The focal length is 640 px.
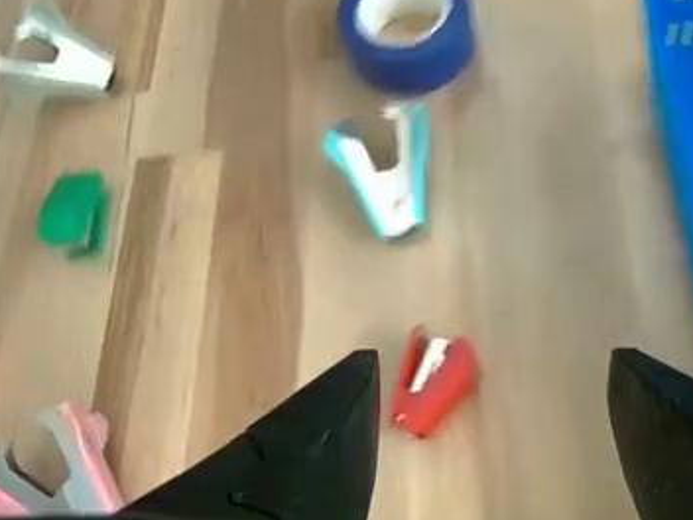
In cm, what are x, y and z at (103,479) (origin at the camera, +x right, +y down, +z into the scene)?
(-9.1, 8.4, 25.6)

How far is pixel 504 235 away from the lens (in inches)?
10.37

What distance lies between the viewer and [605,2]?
298mm

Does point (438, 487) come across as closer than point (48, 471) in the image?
Yes

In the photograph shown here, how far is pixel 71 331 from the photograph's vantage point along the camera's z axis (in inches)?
11.78

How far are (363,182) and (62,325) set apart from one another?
0.15 m

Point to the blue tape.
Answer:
[406, 22]

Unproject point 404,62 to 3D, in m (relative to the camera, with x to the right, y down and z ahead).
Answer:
(0.027, -0.089, 0.284)

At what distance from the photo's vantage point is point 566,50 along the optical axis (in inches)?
11.51

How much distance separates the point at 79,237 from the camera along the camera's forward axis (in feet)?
0.99

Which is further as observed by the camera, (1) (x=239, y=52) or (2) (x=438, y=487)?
(1) (x=239, y=52)

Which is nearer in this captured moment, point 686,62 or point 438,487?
point 438,487

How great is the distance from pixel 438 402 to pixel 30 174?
24.0 centimetres

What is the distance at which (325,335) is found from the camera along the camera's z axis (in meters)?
0.27

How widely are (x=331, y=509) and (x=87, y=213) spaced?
26.0cm

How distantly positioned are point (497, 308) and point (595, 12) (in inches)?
6.29

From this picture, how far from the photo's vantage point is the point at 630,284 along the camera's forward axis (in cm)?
24.1

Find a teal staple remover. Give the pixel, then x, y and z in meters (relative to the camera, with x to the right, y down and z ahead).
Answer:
(382, 176), at (0.016, -0.035, 0.270)

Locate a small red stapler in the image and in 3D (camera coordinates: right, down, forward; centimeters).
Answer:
(432,383), at (3.2, 4.5, 23.2)

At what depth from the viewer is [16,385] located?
0.29m
